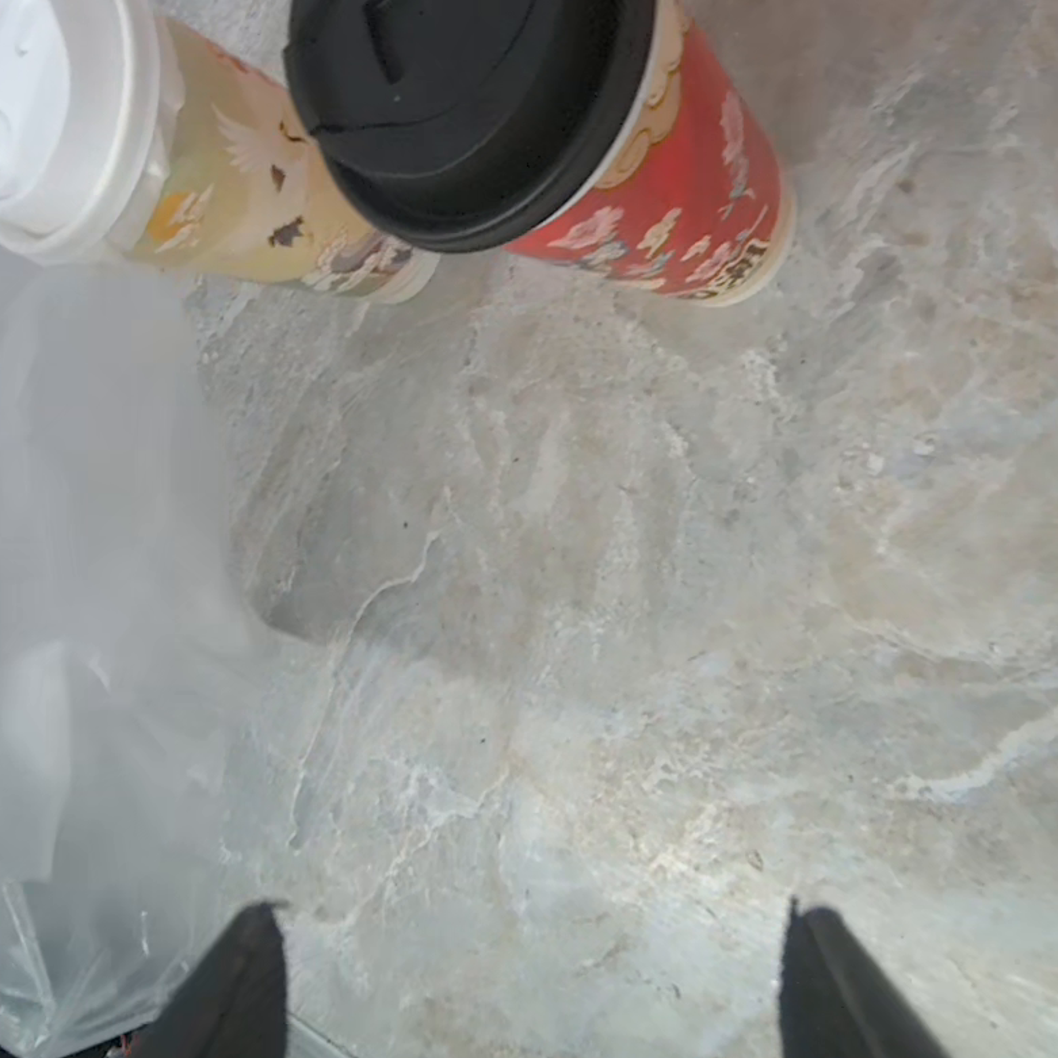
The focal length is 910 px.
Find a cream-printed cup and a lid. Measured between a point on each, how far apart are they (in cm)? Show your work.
Cream-printed cup: pixel (134, 148), depth ≈ 26.8 cm
Lid: pixel (468, 46), depth ≈ 18.7 cm
Offset in the image plane ≈ 10.5 cm
Depth offset = 26.8 − 18.7 = 8.1 cm
Distance = √(offset in the image plane² + depth offset²) = √(10.5² + 8.1²) = 13.3 cm
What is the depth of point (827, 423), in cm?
32.5
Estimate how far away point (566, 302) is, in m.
0.382
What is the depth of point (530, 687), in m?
0.382
